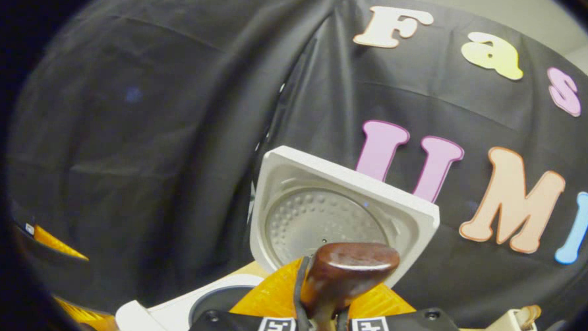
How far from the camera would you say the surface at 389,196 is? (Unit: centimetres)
Maybe 19.5 cm.
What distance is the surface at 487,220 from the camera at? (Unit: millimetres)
Somewhere near 389 mm.
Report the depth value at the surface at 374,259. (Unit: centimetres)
The depth is 6.6 cm.
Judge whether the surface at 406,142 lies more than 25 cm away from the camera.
yes
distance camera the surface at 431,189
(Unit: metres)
0.491 m.
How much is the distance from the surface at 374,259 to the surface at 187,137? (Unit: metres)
Around 0.629 m.
